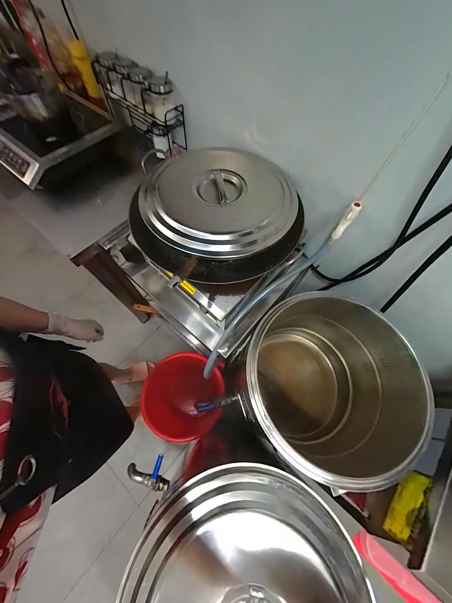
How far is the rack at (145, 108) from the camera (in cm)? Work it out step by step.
Endpoints: (116, 53), (161, 153)
True size ≈ 40.9 cm
Size in the image = sqrt((161 - 116)^2 + (153 - 53)^2) = 110 px
Focal length ≈ 210 px
Depth = focal length * true size / size in the image = 210 * 40.9 / 110 = 78.1 cm
